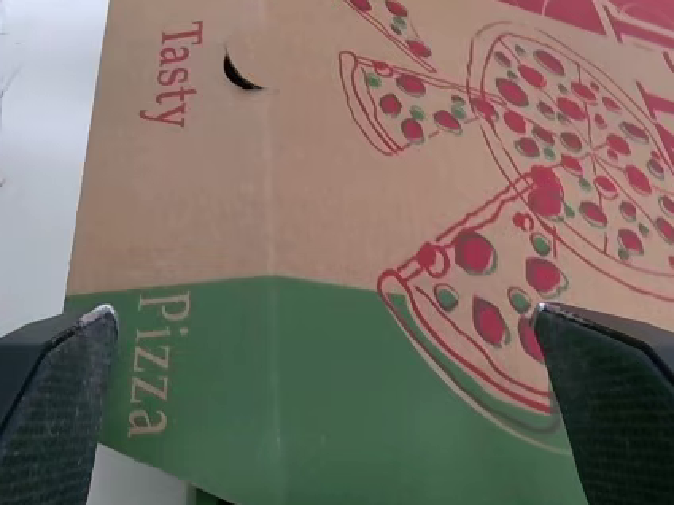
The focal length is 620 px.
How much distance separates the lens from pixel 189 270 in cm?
12.8

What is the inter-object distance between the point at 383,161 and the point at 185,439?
0.085m

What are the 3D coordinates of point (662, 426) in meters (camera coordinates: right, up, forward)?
(0.037, -0.020, 0.074)

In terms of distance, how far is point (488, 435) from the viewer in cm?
13.2

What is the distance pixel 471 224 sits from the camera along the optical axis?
0.162 metres

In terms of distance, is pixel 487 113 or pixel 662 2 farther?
pixel 662 2

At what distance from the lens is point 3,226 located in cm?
21.5

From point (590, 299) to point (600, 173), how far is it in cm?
5.0

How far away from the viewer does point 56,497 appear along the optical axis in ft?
0.236

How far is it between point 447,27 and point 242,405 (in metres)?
0.144

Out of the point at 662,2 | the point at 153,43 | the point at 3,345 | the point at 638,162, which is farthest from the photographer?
the point at 662,2

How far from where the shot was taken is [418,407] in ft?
0.419

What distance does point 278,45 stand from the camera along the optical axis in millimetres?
164

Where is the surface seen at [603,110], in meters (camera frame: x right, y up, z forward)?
(0.089, 0.048, 0.217)

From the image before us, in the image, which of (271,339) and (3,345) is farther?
(271,339)

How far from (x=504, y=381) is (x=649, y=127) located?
5.11 inches

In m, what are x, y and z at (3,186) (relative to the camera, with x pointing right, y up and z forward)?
(-0.125, 0.025, 0.224)

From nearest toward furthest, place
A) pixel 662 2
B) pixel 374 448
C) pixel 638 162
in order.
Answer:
1. pixel 374 448
2. pixel 638 162
3. pixel 662 2

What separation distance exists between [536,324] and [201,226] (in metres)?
0.070

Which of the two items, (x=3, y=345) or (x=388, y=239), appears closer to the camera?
(x=3, y=345)

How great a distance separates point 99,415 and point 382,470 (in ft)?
0.174

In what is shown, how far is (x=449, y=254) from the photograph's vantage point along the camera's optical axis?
153mm

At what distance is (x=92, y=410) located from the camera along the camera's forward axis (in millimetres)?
91
